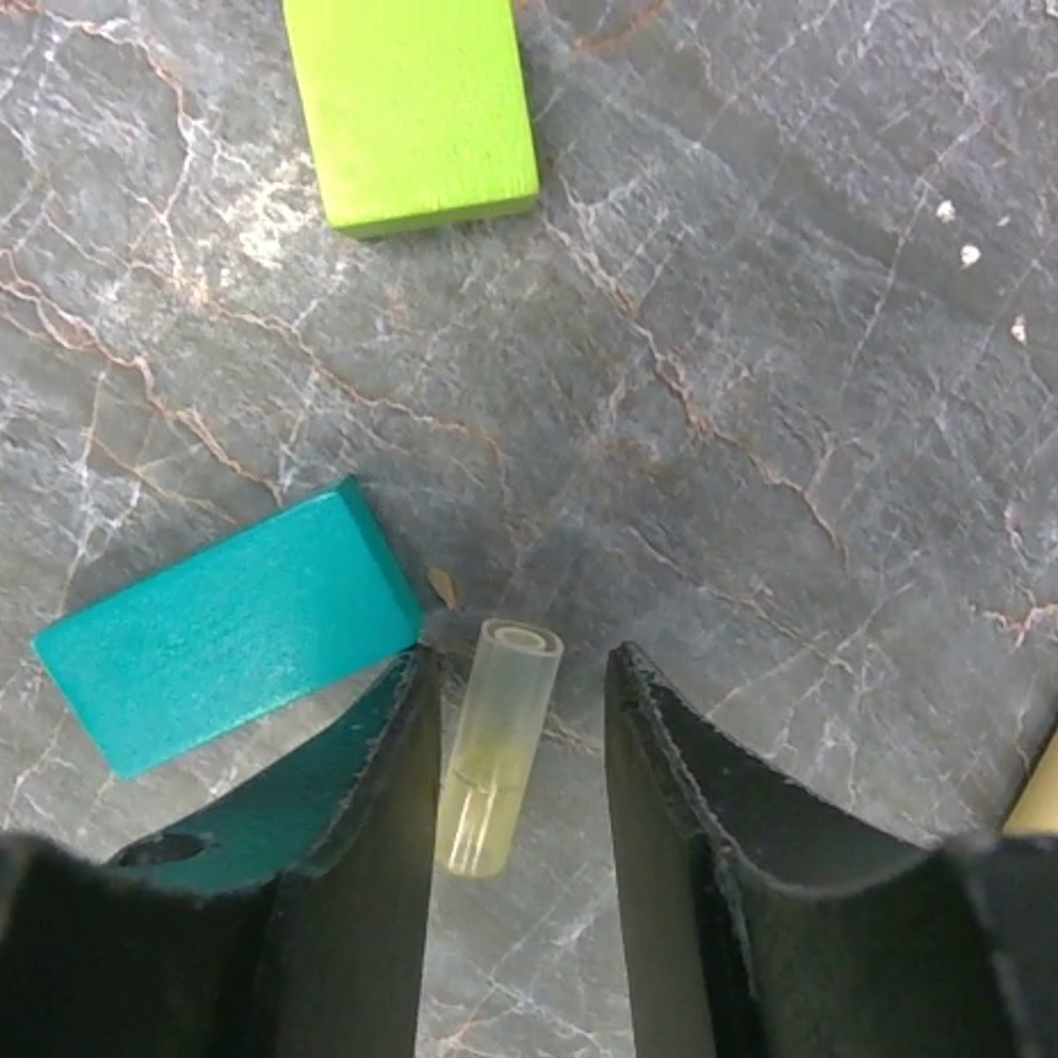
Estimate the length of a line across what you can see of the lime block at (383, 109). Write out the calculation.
True size ≈ 2.5 cm
Edge pixels: (305, 123), (526, 86)
Size in pixels = √((526 - 305)² + (123 - 86)²) = 224 px
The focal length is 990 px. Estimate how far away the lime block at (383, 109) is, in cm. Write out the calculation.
Distance from the camera = focal length × true size / size in pixels = 990 × 2.5 / 224 = 11.0 cm
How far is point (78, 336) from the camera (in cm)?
13.9
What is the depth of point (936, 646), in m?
0.16
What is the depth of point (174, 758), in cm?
14.2
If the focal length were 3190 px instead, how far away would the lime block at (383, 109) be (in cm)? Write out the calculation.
Distance from the camera = focal length × true size / size in pixels = 3190 × 2.5 / 224 = 35.6 cm
